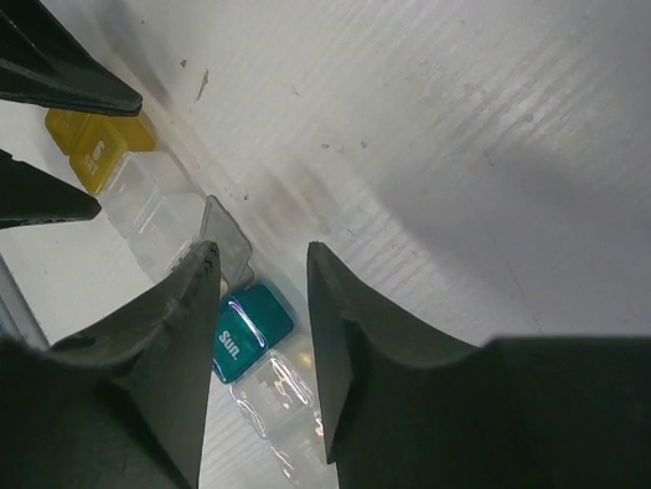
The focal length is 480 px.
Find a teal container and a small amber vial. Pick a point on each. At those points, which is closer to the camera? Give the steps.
Teal container: at (254, 322), depth ≈ 20.3 cm
Small amber vial: at (108, 138), depth ≈ 23.7 cm
Depths: 20.3 < 23.7
Closer: teal container
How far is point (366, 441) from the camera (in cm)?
6.3
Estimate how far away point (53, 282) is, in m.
0.331
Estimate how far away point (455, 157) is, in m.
0.169
